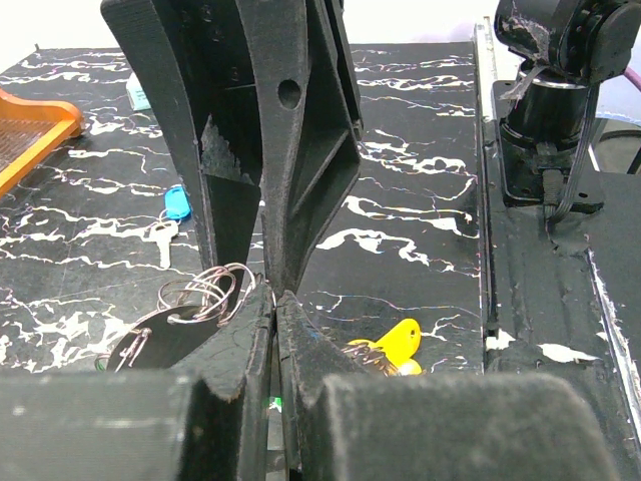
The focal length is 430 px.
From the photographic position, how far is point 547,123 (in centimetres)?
37.6

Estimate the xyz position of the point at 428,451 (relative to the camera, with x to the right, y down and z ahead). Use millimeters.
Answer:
(7, 15, 30)

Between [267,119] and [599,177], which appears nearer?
[267,119]

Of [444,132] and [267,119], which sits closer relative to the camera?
[267,119]

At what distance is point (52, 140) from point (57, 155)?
26mm

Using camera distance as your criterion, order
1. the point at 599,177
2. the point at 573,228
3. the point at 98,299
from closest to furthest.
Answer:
1. the point at 98,299
2. the point at 573,228
3. the point at 599,177

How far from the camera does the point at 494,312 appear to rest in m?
0.291

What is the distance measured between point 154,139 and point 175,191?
0.377ft

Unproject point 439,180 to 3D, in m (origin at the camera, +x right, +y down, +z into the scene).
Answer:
(0.101, -0.051, 0.383)

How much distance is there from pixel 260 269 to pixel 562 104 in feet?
0.898

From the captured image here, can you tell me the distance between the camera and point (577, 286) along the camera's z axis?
11.86 inches

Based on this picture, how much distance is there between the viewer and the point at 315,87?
162 millimetres

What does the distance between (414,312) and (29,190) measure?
15.33 inches

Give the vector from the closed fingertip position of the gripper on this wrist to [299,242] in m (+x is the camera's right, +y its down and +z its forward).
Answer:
(0.008, -0.019, 0.021)

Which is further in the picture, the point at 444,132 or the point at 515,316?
the point at 444,132

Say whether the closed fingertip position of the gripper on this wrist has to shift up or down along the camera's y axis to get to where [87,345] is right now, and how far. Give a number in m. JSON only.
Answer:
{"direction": "down", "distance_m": 0.053}

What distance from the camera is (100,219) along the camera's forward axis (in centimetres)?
37.4

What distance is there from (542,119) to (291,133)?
307 millimetres

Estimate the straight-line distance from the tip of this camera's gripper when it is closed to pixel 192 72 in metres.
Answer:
0.086

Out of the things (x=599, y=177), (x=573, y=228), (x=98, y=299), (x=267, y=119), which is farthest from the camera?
(x=599, y=177)

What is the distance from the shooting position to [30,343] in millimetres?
284

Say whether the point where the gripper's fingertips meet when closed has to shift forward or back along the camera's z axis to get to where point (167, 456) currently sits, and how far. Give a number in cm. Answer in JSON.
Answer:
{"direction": "back", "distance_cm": 11.8}

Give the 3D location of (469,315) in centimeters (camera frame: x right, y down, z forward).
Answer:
(9.5, 4.8, 28.6)

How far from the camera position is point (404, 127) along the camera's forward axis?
0.446 metres

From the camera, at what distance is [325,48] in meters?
0.151

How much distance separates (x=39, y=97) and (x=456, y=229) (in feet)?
1.888

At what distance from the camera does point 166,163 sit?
1.410ft
